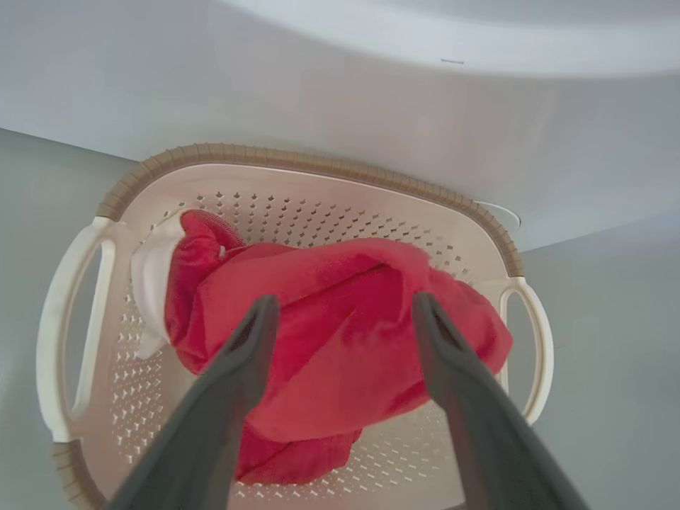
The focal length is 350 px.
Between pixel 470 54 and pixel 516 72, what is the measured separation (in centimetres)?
2.1

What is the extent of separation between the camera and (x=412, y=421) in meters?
0.278

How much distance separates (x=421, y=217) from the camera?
0.847 feet

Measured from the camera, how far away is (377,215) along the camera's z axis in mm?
265

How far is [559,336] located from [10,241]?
1.921ft

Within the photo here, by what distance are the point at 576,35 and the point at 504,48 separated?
0.027 m

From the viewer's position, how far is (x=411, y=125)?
0.613 ft

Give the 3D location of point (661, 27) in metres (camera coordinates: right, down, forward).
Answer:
(0.120, -0.085, 0.118)

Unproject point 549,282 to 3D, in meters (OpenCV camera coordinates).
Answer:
(0.274, 0.037, 0.445)

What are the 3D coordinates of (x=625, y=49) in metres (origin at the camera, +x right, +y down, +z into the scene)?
(0.112, -0.080, 0.126)

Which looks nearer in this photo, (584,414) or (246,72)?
(246,72)

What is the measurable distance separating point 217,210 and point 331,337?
0.466 ft

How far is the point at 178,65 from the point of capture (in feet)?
0.543

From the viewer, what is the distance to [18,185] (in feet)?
0.923

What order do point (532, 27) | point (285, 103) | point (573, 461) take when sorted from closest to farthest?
point (532, 27)
point (285, 103)
point (573, 461)

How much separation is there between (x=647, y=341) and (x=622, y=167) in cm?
45.3

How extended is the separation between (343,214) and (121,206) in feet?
0.479

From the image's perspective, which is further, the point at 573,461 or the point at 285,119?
the point at 573,461

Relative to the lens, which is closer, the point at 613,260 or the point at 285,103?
the point at 285,103

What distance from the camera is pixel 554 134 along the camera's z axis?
0.177 meters

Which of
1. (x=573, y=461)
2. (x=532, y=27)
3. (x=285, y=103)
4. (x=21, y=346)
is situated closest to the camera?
(x=532, y=27)

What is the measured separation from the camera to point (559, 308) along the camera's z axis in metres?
0.443

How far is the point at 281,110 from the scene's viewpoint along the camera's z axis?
18.9cm
